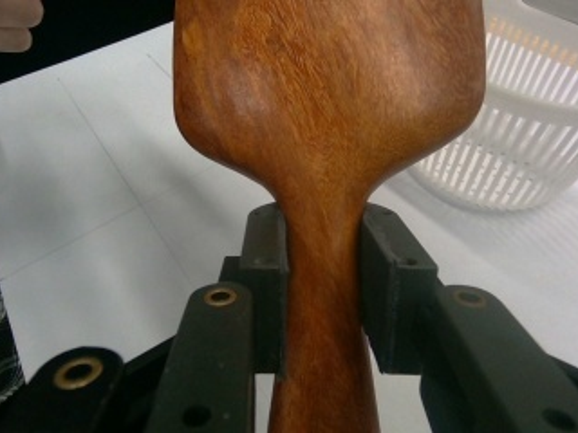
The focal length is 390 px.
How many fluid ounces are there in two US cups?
There are 16 US fluid ounces in two US cups.
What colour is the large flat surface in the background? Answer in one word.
White
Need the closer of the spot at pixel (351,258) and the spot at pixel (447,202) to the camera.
the spot at pixel (351,258)
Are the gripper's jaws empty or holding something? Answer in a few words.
Holding something
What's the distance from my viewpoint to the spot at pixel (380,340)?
approximately 7.8 cm
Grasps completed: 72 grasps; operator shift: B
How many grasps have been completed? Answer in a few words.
72 grasps
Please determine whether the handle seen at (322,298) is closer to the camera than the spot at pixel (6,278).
yes
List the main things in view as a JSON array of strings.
["wooden spatula", "gripper", "plastic basket", "fingertips"]
